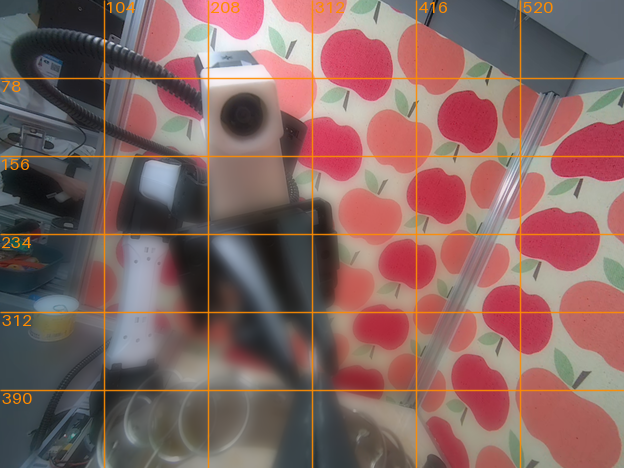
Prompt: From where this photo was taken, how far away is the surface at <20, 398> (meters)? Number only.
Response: 0.493

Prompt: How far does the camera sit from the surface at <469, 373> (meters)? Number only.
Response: 0.783

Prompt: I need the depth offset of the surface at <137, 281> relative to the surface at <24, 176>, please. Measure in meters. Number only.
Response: -0.663

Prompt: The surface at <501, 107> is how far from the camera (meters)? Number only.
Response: 0.779

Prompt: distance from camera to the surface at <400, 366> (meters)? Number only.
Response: 0.926

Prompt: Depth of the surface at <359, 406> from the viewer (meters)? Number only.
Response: 0.796

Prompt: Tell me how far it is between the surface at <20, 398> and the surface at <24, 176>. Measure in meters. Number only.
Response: 1.007

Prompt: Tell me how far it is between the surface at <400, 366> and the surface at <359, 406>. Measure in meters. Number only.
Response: 0.212

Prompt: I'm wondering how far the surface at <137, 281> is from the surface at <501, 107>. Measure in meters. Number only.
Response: 0.960

